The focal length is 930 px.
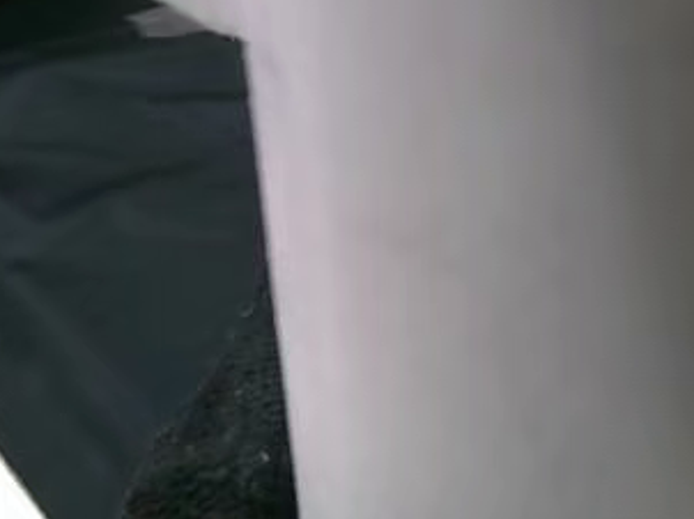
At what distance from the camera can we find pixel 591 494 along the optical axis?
0.063m

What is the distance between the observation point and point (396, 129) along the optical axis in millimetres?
53

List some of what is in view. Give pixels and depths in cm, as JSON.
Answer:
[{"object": "upright leg", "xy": [685, 175], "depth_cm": 4.9}]

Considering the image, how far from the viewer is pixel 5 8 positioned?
0.708m

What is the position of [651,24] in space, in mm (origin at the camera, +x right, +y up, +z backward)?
(16, 12, -46)

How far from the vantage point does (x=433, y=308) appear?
5.9cm

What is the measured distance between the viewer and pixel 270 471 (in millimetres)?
73

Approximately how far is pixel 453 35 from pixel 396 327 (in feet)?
0.066

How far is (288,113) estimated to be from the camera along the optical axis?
59mm

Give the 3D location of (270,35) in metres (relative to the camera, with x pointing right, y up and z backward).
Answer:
(-0.005, 0.014, -0.057)

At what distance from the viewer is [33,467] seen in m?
0.330

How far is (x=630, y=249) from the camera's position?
0.172 feet

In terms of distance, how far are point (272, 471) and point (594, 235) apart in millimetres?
33
